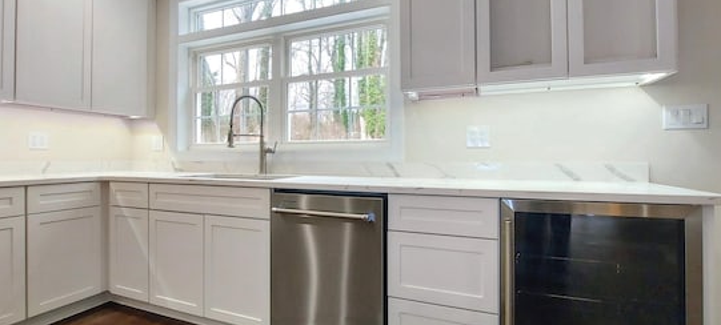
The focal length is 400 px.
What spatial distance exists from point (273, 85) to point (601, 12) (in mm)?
1914

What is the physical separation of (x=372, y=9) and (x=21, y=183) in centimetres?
212

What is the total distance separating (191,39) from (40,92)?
1.03m

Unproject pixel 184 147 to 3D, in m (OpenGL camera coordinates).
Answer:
(-1.36, 0.12, -2.99)

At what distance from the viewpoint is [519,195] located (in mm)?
1493

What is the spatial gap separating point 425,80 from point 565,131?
28.6 inches

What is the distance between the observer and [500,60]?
5.94ft

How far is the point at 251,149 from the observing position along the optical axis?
275 centimetres

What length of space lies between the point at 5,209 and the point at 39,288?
1.49 ft

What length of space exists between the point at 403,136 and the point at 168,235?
1428mm

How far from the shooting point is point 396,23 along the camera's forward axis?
89.9 inches

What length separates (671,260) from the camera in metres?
1.38

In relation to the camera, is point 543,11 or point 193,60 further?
point 193,60

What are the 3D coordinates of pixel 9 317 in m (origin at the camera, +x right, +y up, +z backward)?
(-1.75, -0.78, -1.89)

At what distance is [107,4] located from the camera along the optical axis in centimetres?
265

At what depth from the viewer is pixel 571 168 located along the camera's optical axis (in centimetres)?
196

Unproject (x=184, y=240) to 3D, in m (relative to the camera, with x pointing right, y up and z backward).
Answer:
(-0.96, -0.42, -2.11)

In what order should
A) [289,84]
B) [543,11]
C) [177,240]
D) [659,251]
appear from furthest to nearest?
1. [289,84]
2. [177,240]
3. [543,11]
4. [659,251]

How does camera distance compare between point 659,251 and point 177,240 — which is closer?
point 659,251

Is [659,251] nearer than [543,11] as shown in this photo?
Yes

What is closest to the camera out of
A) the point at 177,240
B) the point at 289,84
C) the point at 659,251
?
the point at 659,251

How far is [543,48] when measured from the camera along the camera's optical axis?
1738 mm

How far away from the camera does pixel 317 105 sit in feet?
8.65
